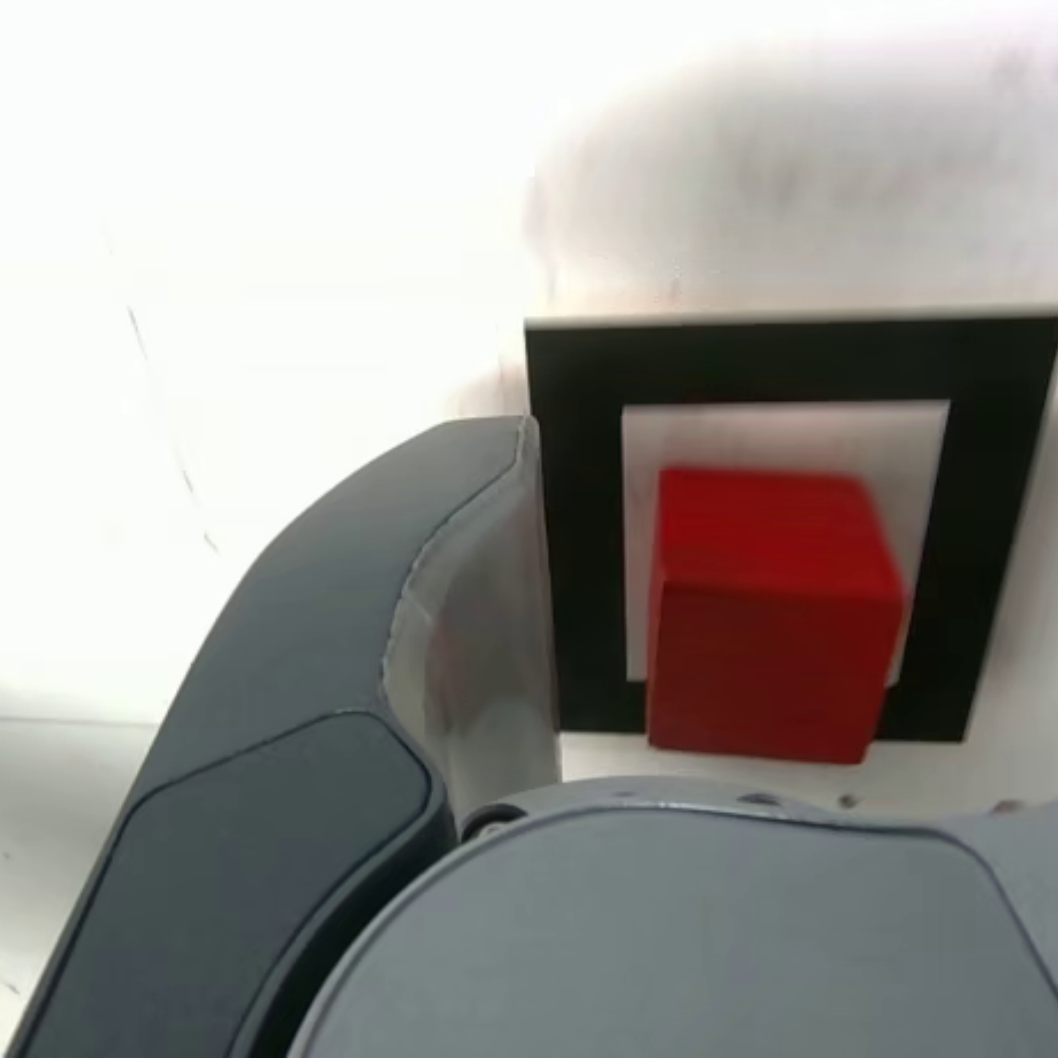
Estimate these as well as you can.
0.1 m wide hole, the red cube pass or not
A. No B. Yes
B
